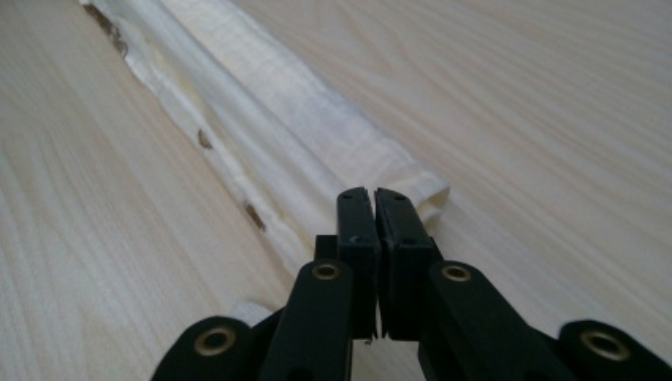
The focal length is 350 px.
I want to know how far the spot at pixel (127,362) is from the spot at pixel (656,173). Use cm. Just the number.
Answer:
22.5
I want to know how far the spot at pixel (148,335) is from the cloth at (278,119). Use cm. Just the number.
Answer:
9.4
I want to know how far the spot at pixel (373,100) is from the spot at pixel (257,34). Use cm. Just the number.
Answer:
6.7
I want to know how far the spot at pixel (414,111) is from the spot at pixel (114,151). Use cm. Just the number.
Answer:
14.4
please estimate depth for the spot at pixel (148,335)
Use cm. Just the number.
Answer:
12.1
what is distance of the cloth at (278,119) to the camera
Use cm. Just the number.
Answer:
14.4
